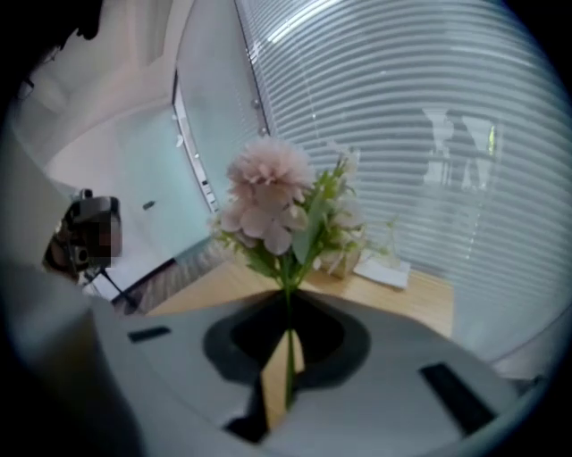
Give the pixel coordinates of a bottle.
I don't see the bottle anywhere in the frame.

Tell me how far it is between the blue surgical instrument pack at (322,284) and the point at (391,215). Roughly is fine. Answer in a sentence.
I'd need a view that shows the blue surgical instrument pack, and this one doesn't.

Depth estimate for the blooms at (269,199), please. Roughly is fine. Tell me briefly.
Its depth is about 9 cm.

